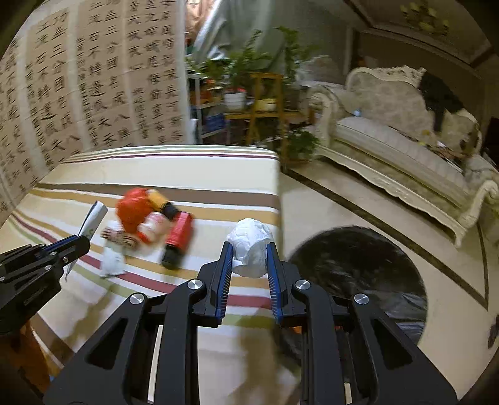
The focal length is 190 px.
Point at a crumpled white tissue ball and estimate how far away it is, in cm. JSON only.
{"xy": [250, 246], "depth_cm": 11.1}
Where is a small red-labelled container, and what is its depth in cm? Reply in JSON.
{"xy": [154, 226], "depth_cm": 21.0}
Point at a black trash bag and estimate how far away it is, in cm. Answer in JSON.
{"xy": [358, 273], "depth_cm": 33.7}
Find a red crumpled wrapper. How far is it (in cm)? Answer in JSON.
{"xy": [133, 208], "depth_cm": 20.5}
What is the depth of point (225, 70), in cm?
110.2
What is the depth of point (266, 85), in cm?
113.1
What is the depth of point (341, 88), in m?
1.819
